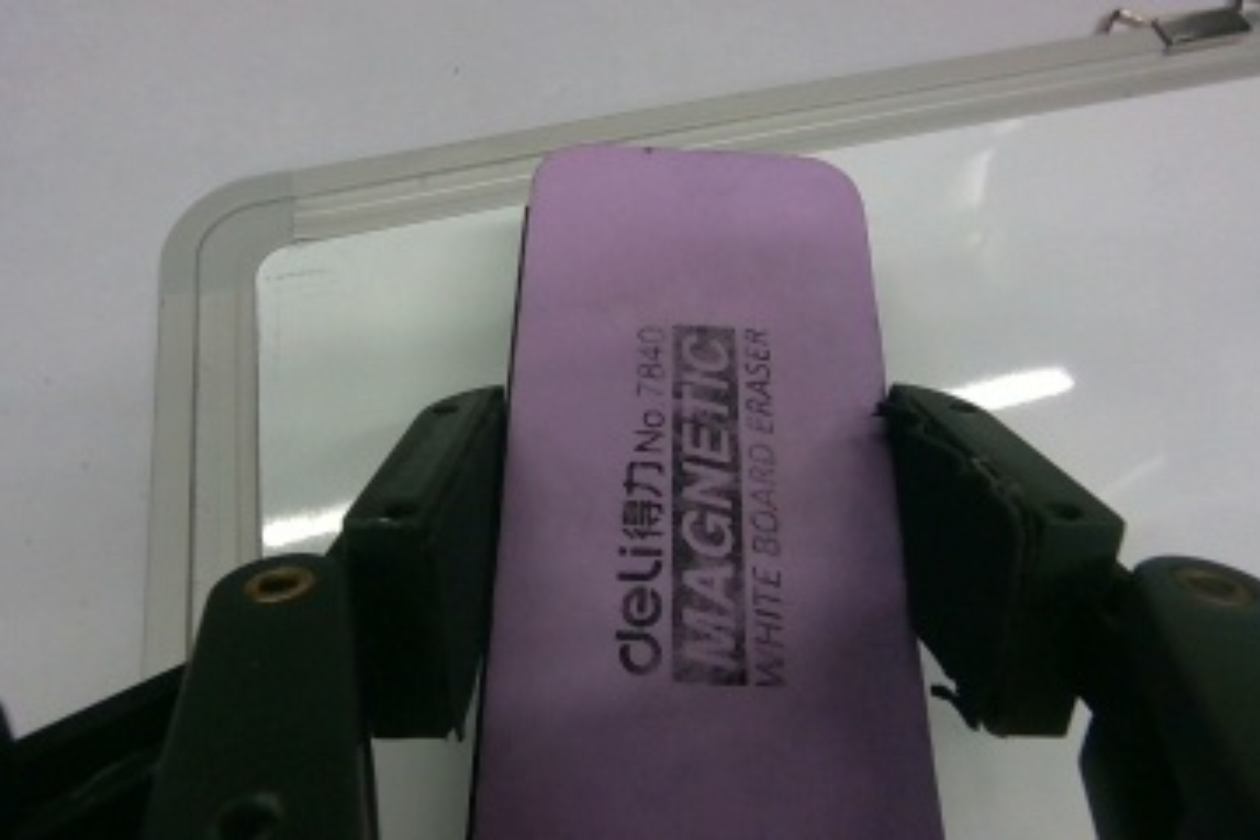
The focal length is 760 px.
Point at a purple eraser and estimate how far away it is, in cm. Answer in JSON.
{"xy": [708, 708], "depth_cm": 7.6}
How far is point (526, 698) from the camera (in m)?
0.076
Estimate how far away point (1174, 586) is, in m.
0.063
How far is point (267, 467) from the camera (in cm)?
12.8
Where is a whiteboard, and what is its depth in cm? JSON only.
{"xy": [1121, 243], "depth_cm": 14.3}
